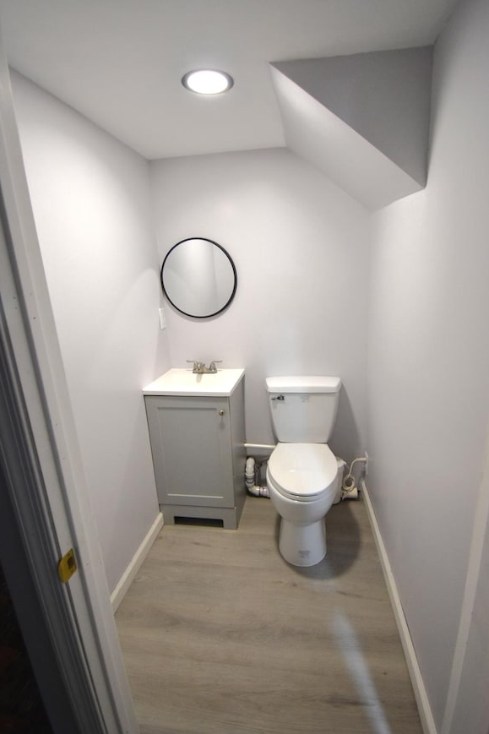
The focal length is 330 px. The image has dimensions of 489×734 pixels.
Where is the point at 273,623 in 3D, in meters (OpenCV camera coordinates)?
(0.13, 1.11, 1.37)

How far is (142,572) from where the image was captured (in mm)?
1680

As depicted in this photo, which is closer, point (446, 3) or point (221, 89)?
point (446, 3)

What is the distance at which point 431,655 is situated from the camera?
0.98 metres

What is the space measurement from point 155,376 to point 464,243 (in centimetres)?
164

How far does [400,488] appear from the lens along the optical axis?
1.32 m

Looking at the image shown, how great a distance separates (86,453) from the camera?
1313 millimetres

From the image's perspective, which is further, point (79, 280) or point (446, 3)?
point (79, 280)

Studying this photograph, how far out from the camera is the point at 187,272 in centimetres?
203

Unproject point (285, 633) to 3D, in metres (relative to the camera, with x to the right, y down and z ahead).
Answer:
(0.17, 1.12, 1.33)

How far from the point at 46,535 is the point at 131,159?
179 cm

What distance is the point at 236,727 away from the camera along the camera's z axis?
3.46 ft

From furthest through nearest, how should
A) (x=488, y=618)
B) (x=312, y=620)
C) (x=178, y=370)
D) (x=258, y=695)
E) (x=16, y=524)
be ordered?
(x=178, y=370)
(x=312, y=620)
(x=258, y=695)
(x=16, y=524)
(x=488, y=618)

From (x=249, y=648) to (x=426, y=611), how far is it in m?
0.71

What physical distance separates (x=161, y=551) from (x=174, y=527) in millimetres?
185

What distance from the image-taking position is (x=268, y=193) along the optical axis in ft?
6.17

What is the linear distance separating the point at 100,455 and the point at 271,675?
3.53 feet

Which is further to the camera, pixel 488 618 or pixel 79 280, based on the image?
pixel 79 280

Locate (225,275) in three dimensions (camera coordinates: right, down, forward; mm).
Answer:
(-108, -546, 2013)

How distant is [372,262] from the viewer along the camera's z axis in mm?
1807

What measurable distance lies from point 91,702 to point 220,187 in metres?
2.16

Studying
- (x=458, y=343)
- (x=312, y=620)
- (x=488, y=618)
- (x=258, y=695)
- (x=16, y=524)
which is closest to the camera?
(x=488, y=618)

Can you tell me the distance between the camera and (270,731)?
3.40 feet
